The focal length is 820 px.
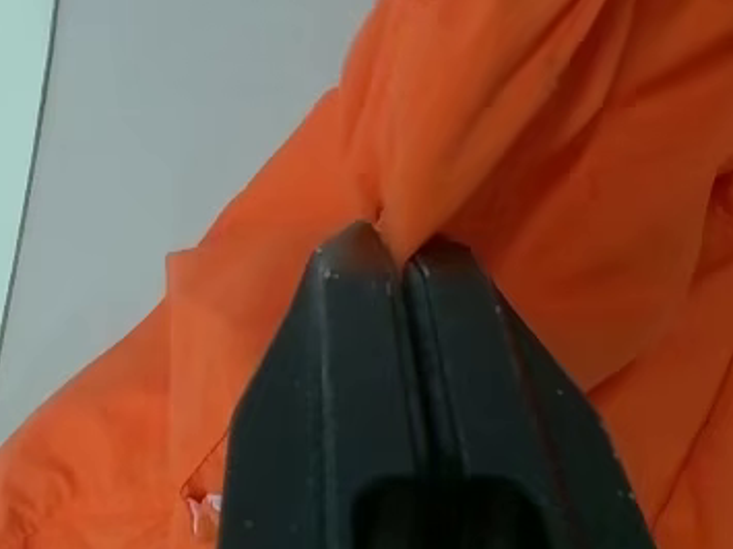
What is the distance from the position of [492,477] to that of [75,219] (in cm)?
27.3

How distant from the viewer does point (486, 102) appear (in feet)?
0.281

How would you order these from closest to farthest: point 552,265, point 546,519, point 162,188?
point 546,519, point 552,265, point 162,188

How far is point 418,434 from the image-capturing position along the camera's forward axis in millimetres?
67

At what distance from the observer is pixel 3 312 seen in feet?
1.004

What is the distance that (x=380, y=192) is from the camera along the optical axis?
89mm

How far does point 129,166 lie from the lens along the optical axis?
303 mm

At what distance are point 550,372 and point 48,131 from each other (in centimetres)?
30.1

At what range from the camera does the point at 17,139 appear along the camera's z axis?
33.3 centimetres

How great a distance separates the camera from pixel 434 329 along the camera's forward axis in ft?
0.243

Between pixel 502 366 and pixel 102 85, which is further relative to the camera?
pixel 102 85

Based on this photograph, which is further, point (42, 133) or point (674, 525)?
point (42, 133)

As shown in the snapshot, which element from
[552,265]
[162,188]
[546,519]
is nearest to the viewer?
[546,519]

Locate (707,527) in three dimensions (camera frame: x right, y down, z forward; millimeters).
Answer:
(73, 54, 184)

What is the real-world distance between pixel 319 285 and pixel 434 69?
26mm

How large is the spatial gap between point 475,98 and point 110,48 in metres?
0.278

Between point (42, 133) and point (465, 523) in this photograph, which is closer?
point (465, 523)

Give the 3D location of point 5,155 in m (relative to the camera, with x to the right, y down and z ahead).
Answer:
(-0.154, -0.051, 0.333)

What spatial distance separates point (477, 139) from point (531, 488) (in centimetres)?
3.8

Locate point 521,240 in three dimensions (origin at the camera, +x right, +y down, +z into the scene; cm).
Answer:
(2.5, -0.6, 13.5)

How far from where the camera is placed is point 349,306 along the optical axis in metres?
0.074

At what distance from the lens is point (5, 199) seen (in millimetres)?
326
